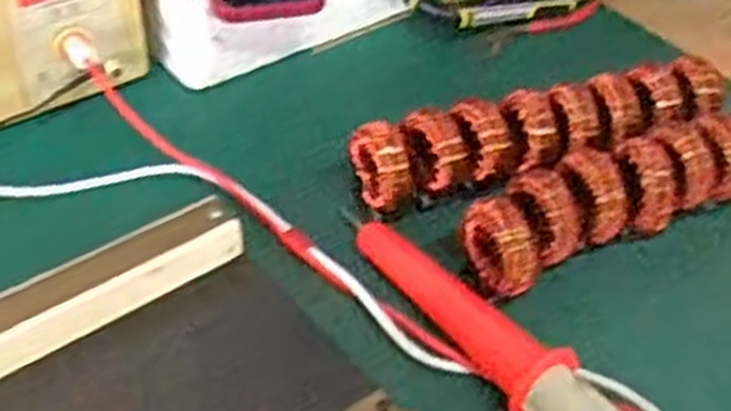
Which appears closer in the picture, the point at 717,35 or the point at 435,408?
the point at 435,408

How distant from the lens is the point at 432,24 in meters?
0.755

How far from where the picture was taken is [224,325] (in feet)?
1.806

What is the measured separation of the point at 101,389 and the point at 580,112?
12.75 inches

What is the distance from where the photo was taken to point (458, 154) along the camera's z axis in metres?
0.604

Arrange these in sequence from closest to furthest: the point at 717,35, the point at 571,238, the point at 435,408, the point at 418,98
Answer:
the point at 435,408 < the point at 571,238 < the point at 418,98 < the point at 717,35

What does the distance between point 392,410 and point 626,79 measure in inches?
10.89

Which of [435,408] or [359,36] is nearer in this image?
[435,408]

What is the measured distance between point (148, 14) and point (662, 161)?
0.359 meters

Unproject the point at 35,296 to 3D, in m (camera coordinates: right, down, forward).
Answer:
(-0.168, 0.046, 0.528)

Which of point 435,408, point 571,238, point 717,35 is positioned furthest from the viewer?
point 717,35

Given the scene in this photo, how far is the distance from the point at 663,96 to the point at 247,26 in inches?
11.30

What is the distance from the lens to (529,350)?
1.697 feet

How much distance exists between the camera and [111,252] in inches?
21.80

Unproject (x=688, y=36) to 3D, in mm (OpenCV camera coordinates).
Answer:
(281, -146, 866)

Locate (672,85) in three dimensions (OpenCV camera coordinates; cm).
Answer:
(19.9, -7.8, 64.9)

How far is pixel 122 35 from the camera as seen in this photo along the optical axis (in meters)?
0.687

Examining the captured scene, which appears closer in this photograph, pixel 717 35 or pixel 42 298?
pixel 42 298

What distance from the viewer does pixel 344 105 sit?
0.720 meters

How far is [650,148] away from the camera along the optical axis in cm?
59.7

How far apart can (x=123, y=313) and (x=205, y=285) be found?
47 mm

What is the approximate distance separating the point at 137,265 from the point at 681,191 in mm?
321

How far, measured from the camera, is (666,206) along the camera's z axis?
60.3cm
